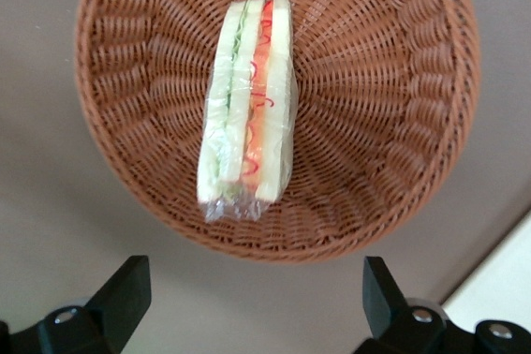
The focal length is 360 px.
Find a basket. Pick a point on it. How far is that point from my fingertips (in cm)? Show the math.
Where the fingertips would meet: at (259, 261), depth ~ 16.3 cm
Basket: at (411, 75), depth ~ 28.5 cm
Forward = object depth - fingertip depth = 28.5 - 16.3 = 12.2 cm
Right of the fingertips ~ 11.1 cm
Down from the fingertips ~ -10.7 cm
Total distance = sqrt(forward**2 + right**2 + down**2) = sqrt(12.2**2 + 11.1**2 + (-10.7)**2) = 19.7 cm
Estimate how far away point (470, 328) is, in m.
0.36
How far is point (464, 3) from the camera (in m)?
0.22
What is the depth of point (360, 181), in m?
0.32
